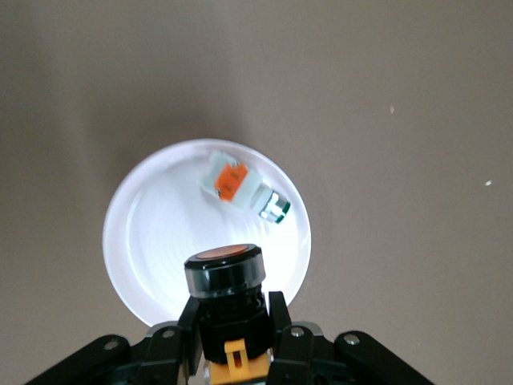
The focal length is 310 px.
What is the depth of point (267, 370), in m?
0.122
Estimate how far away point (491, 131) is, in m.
0.310
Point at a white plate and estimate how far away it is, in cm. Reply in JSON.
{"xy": [163, 220], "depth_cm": 28.7}
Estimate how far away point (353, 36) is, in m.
0.291
